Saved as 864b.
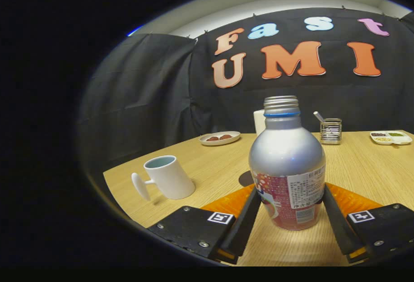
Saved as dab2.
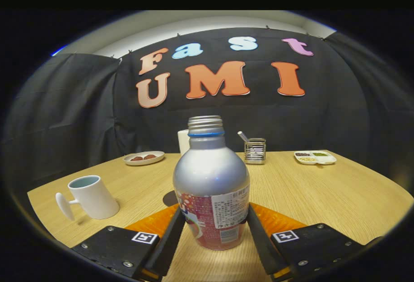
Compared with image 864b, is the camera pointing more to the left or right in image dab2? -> Right
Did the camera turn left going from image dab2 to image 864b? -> Yes
